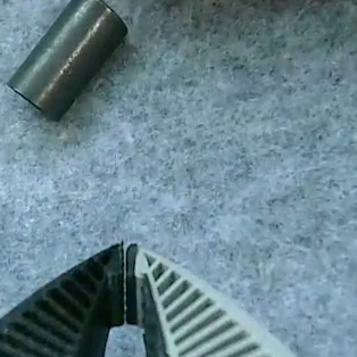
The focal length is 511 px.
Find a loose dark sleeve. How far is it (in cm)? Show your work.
Position in the image: (68, 52)
Edges: (31, 103), (108, 5)
Span in pixels = sqrt((108 - 31)**2 + (103 - 5)**2) = 125 px
Actual span ~ 3.3 cm
Distance = focal length * actual span / span in pixels = 511 * 3.3 / 125 = 13.5 cm
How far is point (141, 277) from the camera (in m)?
0.118
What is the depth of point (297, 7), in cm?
14.4
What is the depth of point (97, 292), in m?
0.113
